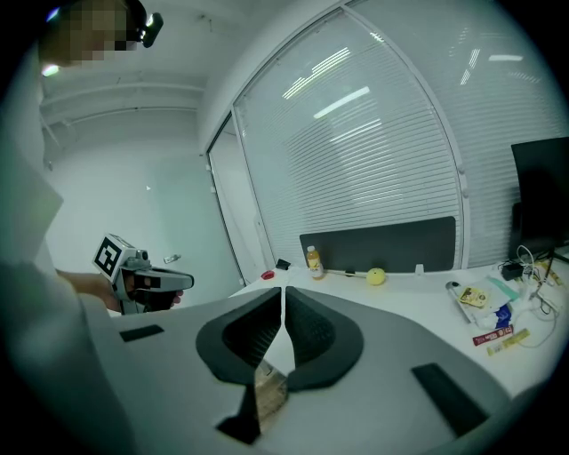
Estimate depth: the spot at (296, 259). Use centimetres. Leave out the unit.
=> 90.8
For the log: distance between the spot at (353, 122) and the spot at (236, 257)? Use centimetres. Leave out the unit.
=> 189.0
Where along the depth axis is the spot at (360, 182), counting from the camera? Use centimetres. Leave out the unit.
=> 53.5
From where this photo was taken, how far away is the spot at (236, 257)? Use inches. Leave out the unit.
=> 71.2
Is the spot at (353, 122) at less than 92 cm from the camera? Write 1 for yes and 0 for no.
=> 1
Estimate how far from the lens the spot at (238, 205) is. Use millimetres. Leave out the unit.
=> 1868
